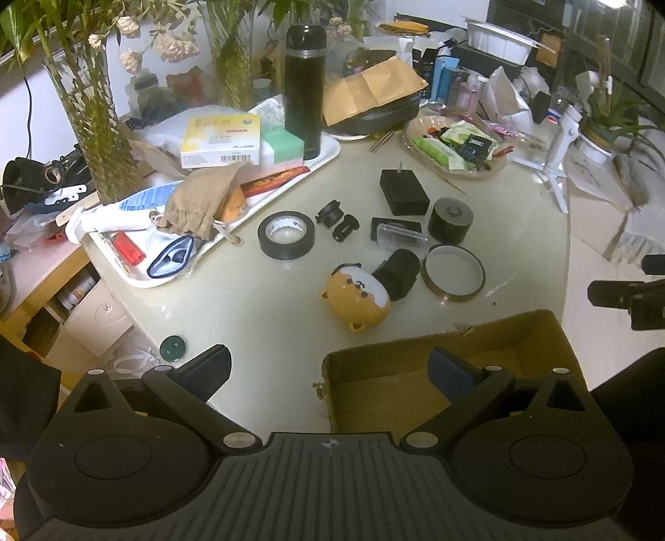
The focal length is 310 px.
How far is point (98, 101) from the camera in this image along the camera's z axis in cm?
28.1

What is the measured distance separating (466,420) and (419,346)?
0.636 feet

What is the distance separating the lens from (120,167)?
36.9cm

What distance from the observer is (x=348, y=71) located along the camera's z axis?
2.089 ft

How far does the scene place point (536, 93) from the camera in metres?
0.782

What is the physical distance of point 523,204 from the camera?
48.9cm

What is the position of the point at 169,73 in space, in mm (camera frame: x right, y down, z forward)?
(-461, -586, 659)

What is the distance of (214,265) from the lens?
370 mm

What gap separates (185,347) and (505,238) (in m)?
0.470

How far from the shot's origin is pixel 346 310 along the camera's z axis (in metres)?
0.303

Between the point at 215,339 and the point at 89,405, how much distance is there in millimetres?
249

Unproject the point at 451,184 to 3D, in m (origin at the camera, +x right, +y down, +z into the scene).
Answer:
(0.217, -0.164, 0.503)

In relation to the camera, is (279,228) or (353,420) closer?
(353,420)

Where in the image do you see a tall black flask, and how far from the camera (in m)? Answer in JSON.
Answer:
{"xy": [304, 90], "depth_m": 0.420}

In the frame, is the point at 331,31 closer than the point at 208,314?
No

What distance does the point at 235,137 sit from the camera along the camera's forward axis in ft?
1.257

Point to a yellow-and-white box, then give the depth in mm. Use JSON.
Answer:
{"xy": [222, 140], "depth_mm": 378}

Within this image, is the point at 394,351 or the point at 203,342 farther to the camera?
the point at 203,342

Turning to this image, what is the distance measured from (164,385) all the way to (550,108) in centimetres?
143.9
